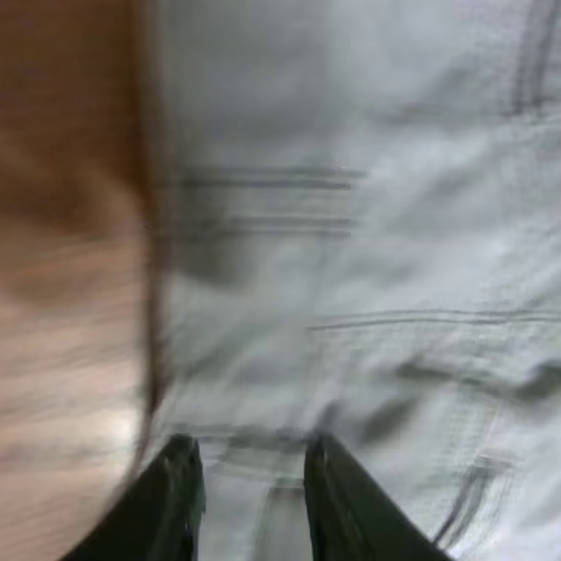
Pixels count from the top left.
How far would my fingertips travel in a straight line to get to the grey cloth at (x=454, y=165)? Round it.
Approximately 11 centimetres.

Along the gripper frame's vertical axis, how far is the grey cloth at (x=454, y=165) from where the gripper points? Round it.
4 centimetres up.

